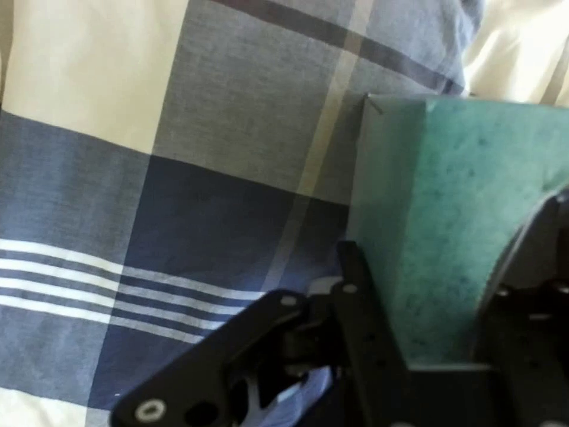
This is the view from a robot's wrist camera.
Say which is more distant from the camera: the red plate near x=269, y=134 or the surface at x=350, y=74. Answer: Red plate not found.
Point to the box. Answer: x=467, y=142
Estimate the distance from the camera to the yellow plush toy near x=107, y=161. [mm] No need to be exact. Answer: No yellow plush toy visible.
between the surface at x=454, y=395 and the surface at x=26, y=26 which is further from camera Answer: The surface at x=26, y=26.
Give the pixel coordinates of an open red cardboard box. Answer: Not visible.
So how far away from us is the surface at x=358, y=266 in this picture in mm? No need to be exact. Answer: 144 millimetres.
